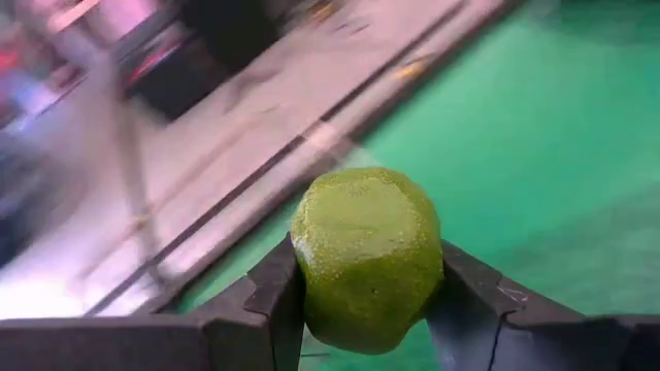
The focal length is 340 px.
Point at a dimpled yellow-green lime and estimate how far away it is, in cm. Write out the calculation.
Pixel: (365, 227)
Edges: (300, 266), (441, 256)
Size in pixels = √((441 - 300)² + (266 - 256)²) = 141 px
True size ≈ 3.5 cm
Distance from the camera = focal length × true size / size in pixels = 340 × 3.5 / 141 = 8.4 cm
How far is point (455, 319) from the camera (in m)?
0.079
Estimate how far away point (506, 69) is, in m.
0.414
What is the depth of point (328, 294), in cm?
8.0
